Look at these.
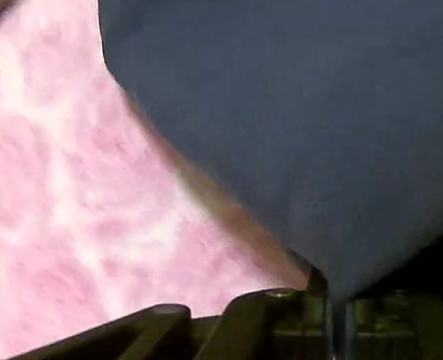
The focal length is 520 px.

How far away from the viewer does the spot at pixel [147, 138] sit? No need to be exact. about 278 mm
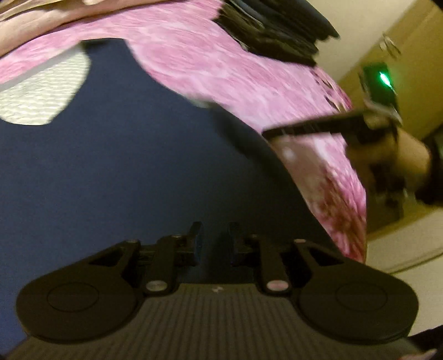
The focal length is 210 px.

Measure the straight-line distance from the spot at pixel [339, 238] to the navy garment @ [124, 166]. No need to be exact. about 307 mm
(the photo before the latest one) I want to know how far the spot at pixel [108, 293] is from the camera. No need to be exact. about 244 mm
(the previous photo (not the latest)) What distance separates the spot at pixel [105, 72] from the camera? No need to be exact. about 321 mm
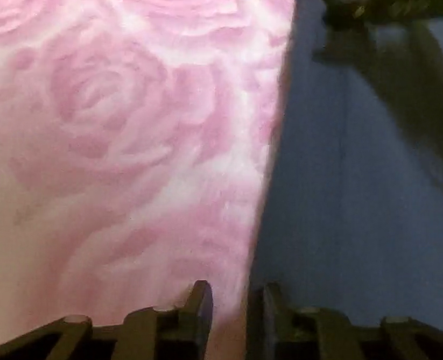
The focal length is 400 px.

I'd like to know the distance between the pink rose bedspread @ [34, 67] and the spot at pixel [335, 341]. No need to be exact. about 167 mm
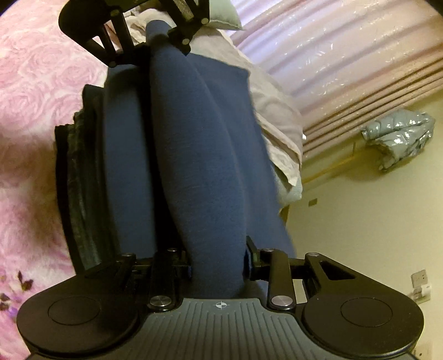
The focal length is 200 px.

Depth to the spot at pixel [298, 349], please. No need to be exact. about 37 mm
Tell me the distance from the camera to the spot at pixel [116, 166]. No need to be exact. about 146 mm
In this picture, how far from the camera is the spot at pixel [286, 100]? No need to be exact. about 773 mm
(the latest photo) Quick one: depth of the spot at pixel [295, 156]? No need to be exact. about 657 mm
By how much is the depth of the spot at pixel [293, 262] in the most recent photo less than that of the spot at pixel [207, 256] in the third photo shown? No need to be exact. 70 mm
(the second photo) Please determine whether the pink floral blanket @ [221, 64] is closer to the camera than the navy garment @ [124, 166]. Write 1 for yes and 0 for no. 0
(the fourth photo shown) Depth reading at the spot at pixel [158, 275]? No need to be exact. about 71 mm
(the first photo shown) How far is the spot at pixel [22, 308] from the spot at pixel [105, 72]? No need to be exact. about 155 mm
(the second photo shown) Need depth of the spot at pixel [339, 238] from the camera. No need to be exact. about 266 mm
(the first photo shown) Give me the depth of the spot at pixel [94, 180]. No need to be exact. about 281 mm
